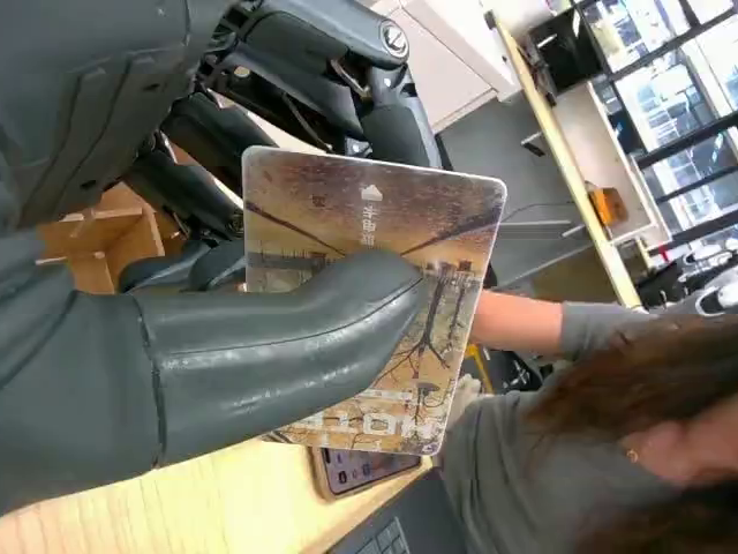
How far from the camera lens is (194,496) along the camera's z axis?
333 millimetres

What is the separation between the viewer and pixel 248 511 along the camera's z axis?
14.15 inches

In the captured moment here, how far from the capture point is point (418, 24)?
380 millimetres

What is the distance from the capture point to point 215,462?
1.168ft

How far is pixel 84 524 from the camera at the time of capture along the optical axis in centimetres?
27.9

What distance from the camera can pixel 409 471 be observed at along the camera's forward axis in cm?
51.6

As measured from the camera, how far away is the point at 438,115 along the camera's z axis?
51.8 cm

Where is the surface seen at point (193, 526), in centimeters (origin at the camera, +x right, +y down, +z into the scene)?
(-11.4, 16.2, 32.3)

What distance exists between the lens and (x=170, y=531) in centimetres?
31.1

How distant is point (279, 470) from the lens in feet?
1.304
